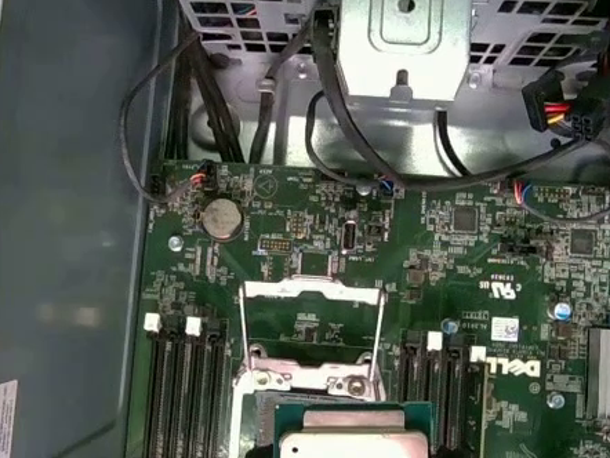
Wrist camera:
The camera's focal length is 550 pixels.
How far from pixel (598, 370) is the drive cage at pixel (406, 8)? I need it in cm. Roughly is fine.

Just about 19 cm.

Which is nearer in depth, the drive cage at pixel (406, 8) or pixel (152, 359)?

Going with the drive cage at pixel (406, 8).

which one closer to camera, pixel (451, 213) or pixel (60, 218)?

The closer one is pixel (60, 218).

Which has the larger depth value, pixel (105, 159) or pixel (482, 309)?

Pixel (482, 309) is deeper.

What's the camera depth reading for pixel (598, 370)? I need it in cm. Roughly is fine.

About 26 cm.

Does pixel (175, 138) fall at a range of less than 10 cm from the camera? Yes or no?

No.

